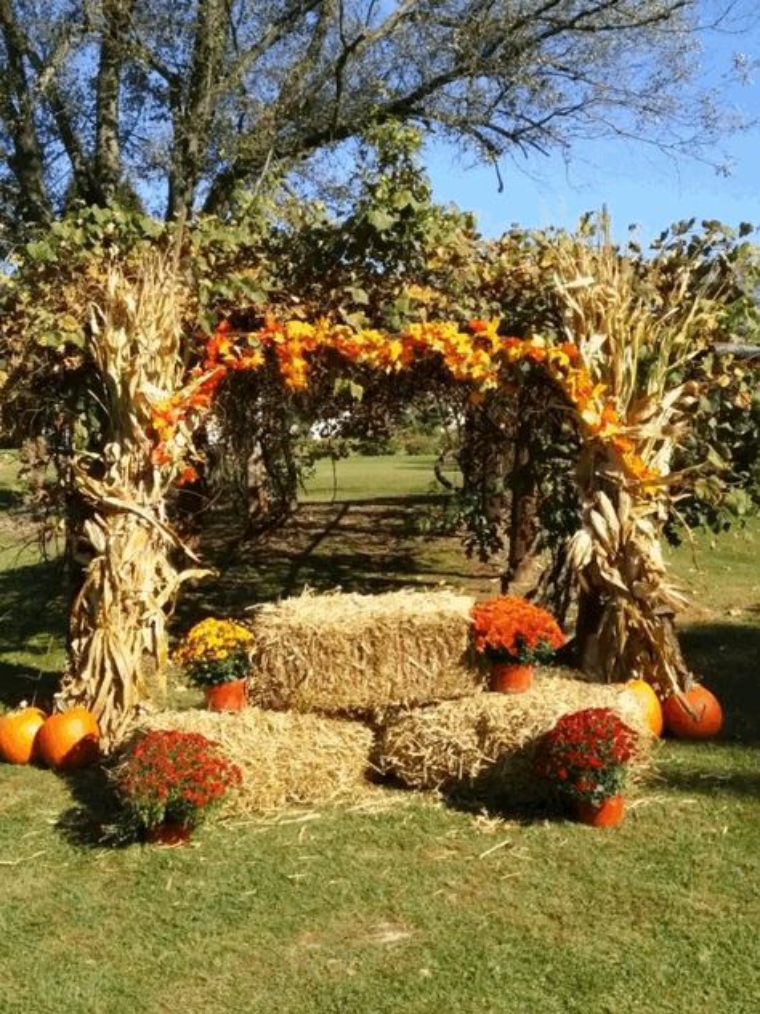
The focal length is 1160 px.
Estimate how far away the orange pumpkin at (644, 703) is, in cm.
682.8
